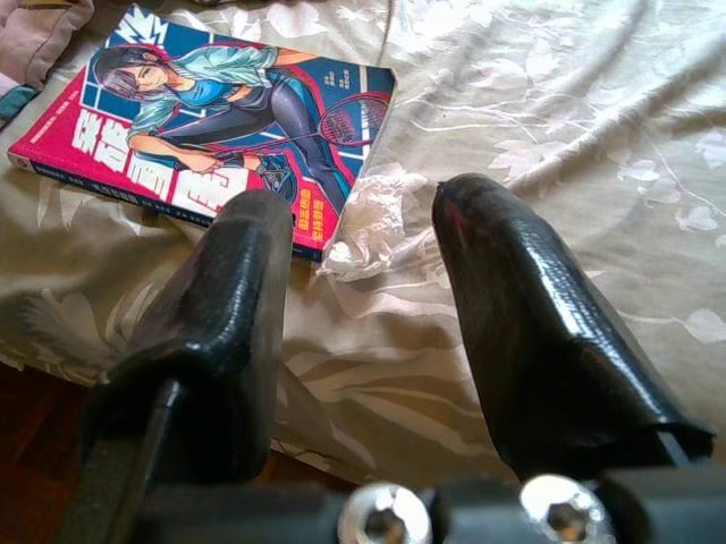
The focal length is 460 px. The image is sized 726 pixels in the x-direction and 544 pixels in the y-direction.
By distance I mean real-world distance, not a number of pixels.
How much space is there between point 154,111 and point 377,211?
0.550 feet

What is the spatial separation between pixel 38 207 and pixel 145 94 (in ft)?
0.333

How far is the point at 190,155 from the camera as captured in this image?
287 millimetres

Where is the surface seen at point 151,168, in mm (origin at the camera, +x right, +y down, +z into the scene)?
(-129, -60, 282)

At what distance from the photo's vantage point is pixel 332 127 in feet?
0.994

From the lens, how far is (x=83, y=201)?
0.277 metres

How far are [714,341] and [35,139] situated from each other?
424 millimetres

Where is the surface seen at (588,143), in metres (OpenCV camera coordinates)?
(0.159, -0.085, 0.317)

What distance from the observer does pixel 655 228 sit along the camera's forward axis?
29.2cm

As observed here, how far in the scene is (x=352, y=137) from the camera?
29.9 centimetres

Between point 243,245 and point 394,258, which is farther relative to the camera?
point 394,258

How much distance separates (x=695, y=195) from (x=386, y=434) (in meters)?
0.260

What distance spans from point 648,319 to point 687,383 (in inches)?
1.53

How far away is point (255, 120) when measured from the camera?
0.998ft

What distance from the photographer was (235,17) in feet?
1.209

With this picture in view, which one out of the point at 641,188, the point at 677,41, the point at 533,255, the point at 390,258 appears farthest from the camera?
the point at 677,41

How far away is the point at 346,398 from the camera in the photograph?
0.857 feet

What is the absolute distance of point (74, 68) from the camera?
1.092 feet

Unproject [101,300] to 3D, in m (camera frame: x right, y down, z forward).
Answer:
(-0.159, 0.022, 0.279)

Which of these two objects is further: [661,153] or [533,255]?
[661,153]

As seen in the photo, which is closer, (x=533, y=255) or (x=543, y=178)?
(x=533, y=255)

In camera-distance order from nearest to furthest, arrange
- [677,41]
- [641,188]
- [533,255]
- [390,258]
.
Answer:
[533,255]
[390,258]
[641,188]
[677,41]

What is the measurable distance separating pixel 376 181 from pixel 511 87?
149mm
